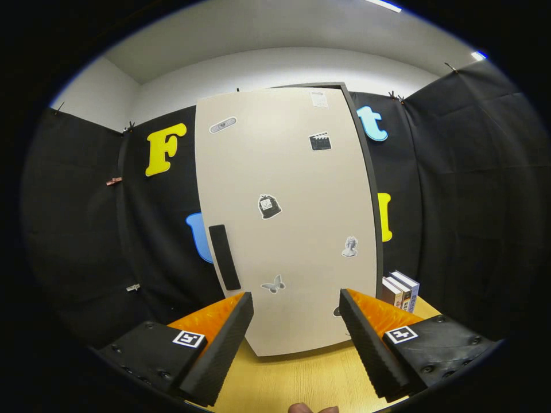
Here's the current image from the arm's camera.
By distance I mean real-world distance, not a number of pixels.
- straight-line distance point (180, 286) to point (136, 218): 0.447 m
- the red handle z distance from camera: not visible
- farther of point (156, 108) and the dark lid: not in frame
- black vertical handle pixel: (224, 257)
